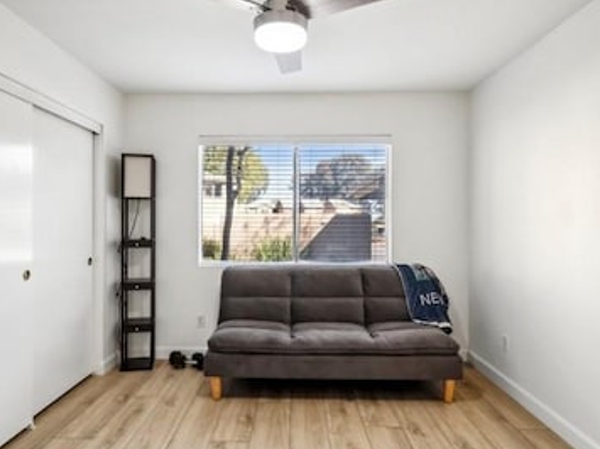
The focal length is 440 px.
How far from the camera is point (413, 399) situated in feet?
10.5

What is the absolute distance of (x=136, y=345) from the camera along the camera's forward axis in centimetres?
392

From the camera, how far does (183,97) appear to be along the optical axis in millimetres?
4026

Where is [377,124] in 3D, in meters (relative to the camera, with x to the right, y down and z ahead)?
(0.72, -0.94, 4.05)

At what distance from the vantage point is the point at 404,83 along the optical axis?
3.74 meters

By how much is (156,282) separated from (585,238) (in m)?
3.32

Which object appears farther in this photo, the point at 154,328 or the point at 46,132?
the point at 154,328

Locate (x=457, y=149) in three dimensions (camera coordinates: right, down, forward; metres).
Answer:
(1.45, -0.70, 4.06)

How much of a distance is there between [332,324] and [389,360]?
641 millimetres

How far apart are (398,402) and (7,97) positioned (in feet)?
10.3

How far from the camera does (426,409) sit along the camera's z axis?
3.03 meters

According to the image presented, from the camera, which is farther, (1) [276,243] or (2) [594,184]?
(1) [276,243]

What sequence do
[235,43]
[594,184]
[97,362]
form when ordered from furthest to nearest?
[97,362] → [235,43] → [594,184]

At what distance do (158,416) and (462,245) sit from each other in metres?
2.90

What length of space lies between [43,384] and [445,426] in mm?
2611

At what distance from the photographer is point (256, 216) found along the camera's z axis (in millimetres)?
4156

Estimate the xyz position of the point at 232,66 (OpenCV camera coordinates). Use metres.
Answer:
(-0.51, -1.20, 3.26)

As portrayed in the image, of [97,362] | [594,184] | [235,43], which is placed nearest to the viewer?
[594,184]

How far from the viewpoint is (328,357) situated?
3129 millimetres

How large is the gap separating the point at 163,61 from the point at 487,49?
2312mm

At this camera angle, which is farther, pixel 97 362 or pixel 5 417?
pixel 97 362

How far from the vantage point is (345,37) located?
2780 mm

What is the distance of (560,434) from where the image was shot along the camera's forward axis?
265 cm
